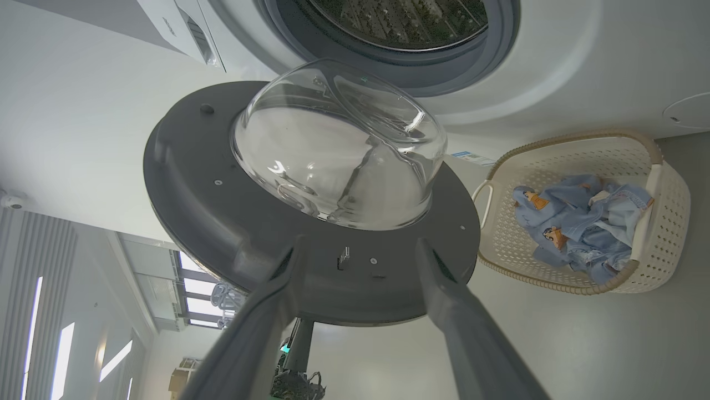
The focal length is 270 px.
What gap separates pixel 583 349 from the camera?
426mm

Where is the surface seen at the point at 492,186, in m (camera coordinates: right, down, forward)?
(0.278, -0.023, 0.553)

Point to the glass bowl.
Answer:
[339,149]

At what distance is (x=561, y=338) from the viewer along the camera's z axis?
464mm

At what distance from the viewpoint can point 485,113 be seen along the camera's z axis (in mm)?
465

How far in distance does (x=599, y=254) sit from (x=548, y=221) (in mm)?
111

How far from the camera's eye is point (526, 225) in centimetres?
52.3

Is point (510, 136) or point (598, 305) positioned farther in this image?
point (510, 136)

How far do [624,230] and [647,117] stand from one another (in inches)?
7.09

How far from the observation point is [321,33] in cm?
46.9

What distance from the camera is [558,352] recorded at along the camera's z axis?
46.2 cm

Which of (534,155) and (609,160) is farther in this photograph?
(534,155)

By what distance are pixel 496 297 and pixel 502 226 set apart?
6.94 inches

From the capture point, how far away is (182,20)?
398 mm

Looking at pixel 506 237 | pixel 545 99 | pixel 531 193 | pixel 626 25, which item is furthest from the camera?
pixel 506 237

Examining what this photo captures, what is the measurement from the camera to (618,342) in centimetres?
38.5

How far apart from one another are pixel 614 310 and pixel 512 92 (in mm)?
362

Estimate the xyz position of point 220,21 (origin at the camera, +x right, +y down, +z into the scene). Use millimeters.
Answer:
(-187, -247, 379)
